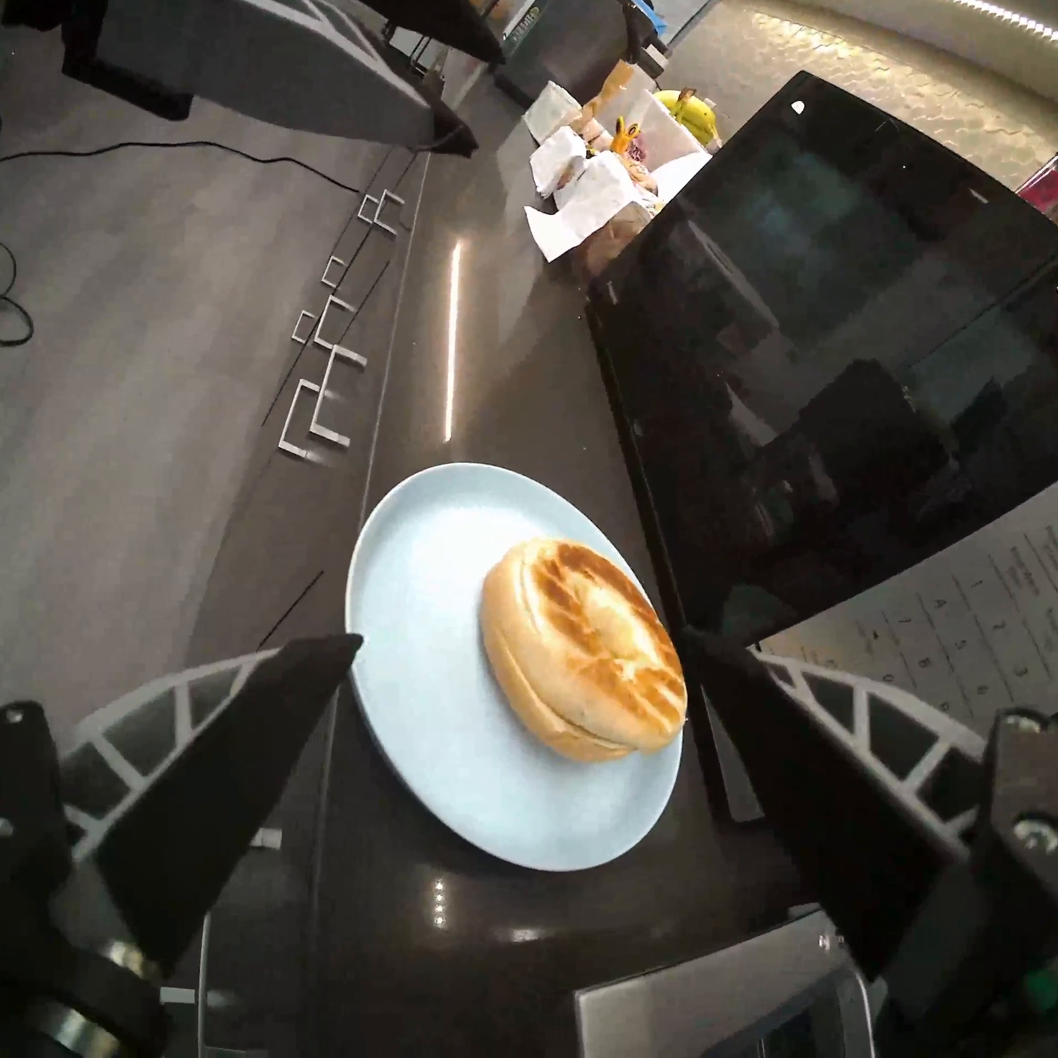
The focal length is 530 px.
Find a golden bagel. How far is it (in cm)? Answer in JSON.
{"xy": [586, 653], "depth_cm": 21.1}
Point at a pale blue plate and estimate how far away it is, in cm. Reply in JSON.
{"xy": [434, 653], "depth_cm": 21.4}
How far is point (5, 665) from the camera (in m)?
0.704
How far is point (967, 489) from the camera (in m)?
0.218
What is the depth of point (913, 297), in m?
0.268
